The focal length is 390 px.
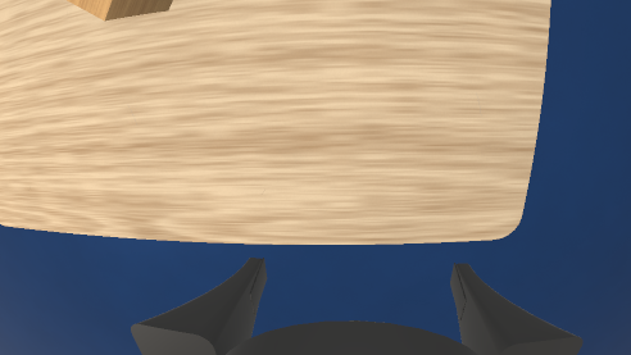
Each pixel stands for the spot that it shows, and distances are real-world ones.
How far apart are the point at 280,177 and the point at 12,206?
0.658ft

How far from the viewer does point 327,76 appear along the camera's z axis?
0.157 m

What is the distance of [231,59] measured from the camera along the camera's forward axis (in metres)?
0.158

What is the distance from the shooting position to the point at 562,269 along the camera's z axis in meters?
0.192

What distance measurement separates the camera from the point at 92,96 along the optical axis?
0.563 feet

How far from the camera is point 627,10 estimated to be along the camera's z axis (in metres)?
0.125

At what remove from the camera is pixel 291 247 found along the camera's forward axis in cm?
19.9

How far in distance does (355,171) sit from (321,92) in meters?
0.039

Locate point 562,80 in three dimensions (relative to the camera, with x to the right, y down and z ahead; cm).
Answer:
(11.0, -4.4, 14.5)

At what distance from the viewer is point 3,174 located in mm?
202

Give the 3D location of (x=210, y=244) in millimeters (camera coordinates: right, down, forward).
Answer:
(-57, 36, 204)

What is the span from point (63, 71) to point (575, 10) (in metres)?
0.248

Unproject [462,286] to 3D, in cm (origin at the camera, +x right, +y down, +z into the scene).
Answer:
(5.0, 3.8, 12.2)

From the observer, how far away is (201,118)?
17.1 cm

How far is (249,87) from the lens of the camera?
16.3cm
